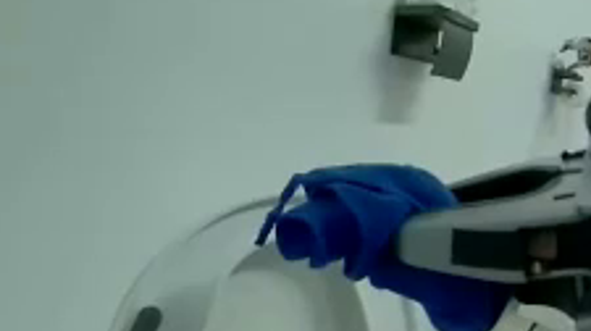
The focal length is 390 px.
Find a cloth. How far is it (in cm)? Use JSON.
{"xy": [355, 214], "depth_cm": 20.1}
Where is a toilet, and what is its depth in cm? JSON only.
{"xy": [206, 308], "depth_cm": 30.0}
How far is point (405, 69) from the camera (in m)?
0.782
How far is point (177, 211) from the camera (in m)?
0.581
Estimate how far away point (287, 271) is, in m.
0.358
